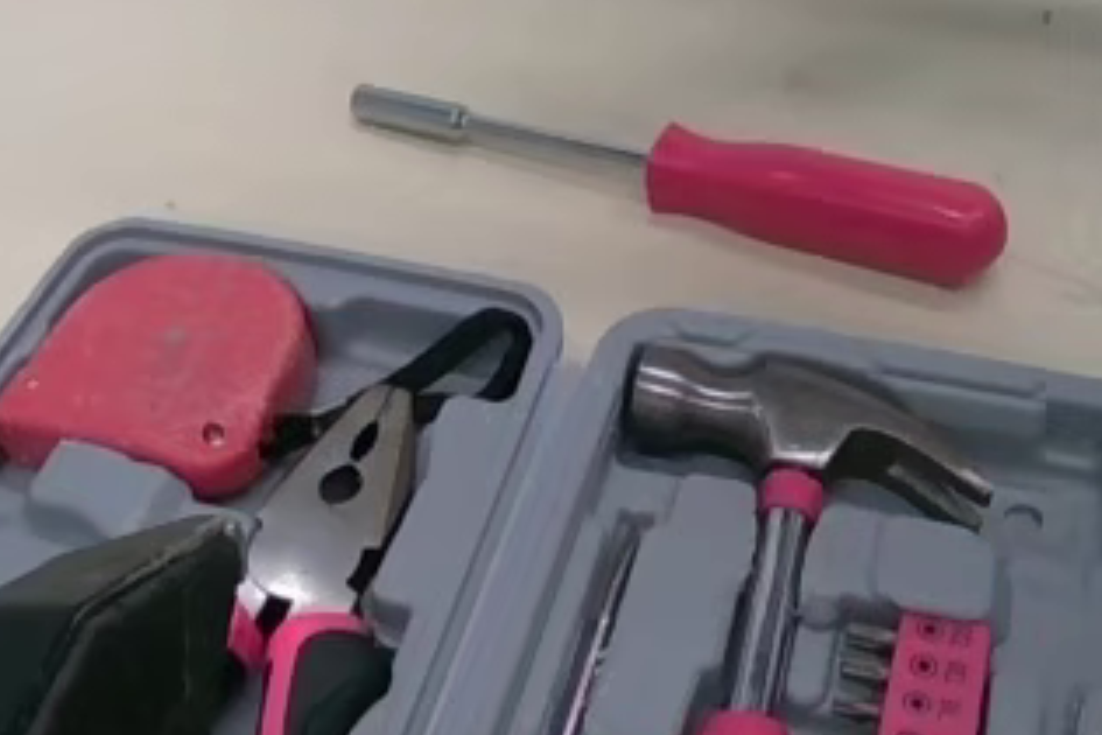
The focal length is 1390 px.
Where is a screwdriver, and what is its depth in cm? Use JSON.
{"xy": [904, 222], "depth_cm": 31.4}
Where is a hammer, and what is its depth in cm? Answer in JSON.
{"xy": [802, 425], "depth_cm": 27.1}
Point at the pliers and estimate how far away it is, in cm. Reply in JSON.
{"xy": [299, 635], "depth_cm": 24.3}
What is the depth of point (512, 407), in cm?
27.7
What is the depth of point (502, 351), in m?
0.298
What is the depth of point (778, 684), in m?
0.240
